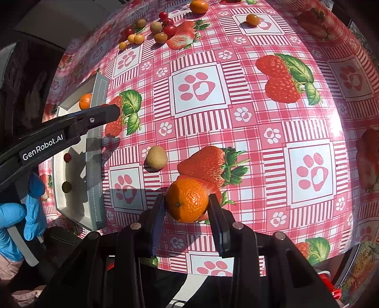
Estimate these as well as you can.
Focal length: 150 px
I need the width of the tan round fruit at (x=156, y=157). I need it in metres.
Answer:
0.026m
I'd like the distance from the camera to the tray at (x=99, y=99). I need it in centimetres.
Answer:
21.5cm
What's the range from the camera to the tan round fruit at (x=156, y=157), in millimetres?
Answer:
165mm
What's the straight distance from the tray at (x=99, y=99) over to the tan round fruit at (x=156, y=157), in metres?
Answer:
0.173m
